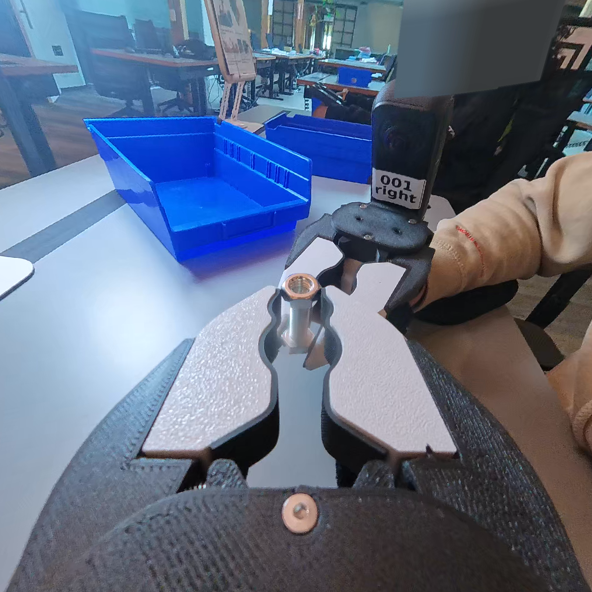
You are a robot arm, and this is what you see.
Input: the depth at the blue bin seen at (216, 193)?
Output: 0.551 m.
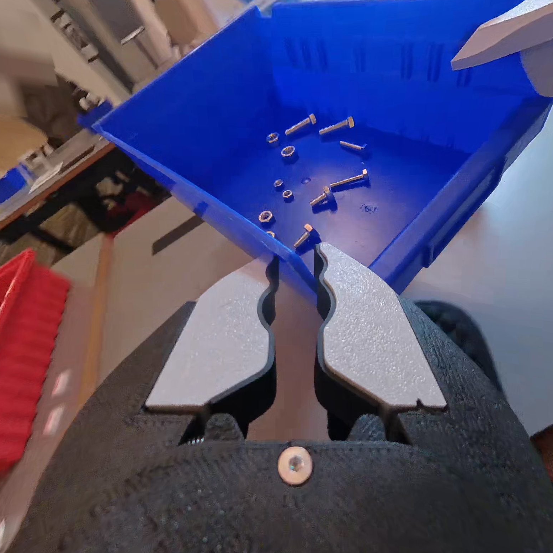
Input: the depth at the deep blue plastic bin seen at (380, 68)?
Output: 0.237 m.
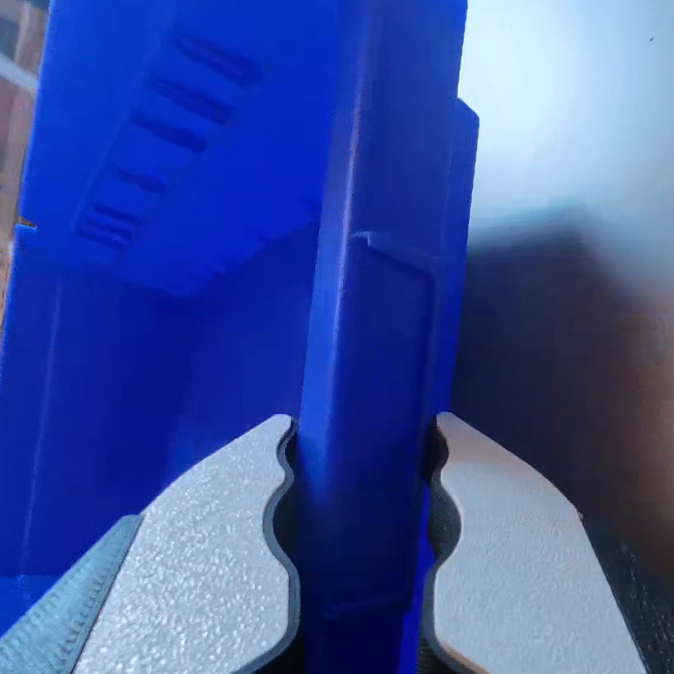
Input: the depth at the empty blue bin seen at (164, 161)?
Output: 0.226 m.
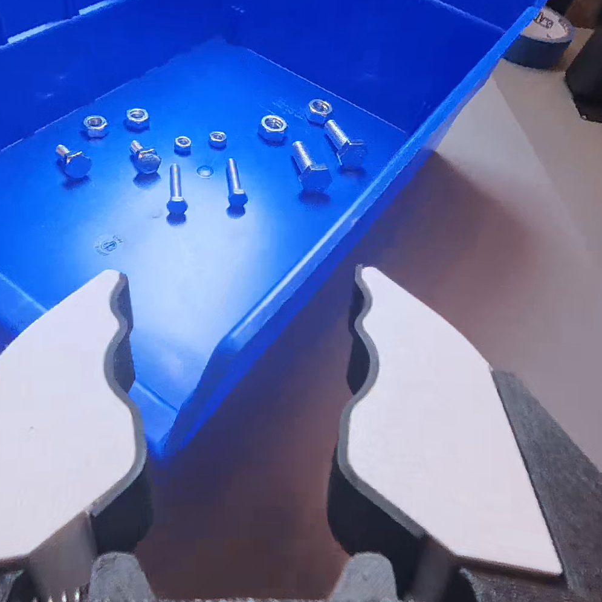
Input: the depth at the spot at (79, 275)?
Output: 0.219 m.
